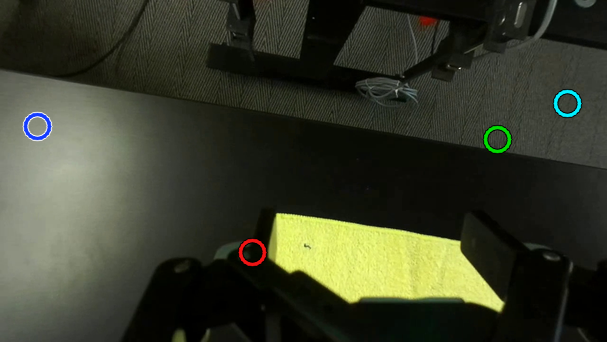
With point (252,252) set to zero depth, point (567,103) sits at 985mm.
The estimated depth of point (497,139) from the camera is 1093mm.
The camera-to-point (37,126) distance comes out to 393mm.
